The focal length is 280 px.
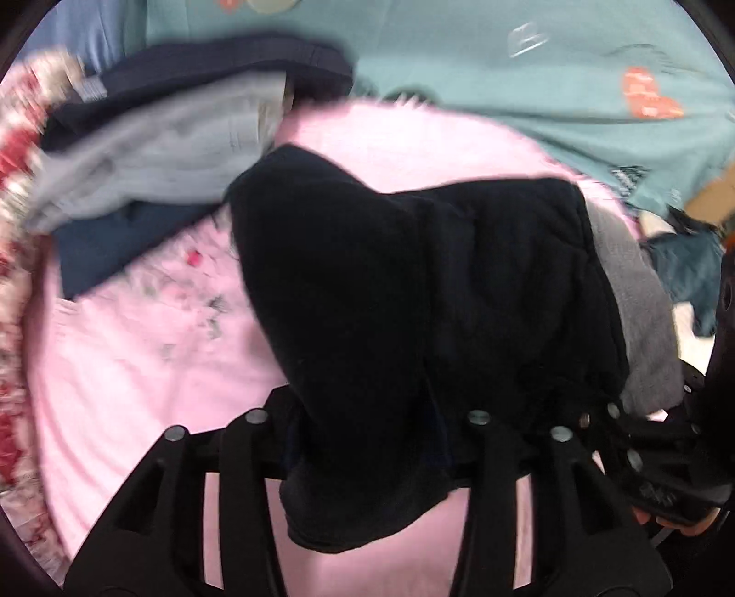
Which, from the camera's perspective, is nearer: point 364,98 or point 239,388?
point 239,388

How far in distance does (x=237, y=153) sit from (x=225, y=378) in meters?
0.16

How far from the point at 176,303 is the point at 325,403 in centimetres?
17.8

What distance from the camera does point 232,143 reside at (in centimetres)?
15.3

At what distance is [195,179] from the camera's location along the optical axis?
153mm

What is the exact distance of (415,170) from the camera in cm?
27.9

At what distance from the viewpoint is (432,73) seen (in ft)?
0.84

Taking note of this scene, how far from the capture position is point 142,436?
0.500ft

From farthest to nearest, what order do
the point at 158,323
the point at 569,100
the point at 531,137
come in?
the point at 531,137, the point at 569,100, the point at 158,323

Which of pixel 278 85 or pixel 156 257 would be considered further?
pixel 156 257

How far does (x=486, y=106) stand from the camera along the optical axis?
0.28 meters

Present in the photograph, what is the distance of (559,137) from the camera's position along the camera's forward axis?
0.31 meters

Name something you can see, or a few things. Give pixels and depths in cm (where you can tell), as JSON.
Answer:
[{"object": "teal sheet", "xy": [505, 92], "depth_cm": 25.7}, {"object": "pink blanket", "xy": [137, 391], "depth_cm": 16.4}, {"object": "black pants", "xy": [413, 294]}]

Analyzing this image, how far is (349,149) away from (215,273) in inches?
7.09

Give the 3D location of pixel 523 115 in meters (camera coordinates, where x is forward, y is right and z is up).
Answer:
(0.286, 0.214, 0.242)

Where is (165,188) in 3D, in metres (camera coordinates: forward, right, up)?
(0.147, -0.136, 0.071)

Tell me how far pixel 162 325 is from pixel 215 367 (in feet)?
0.19

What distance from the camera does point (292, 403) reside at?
0.292 feet
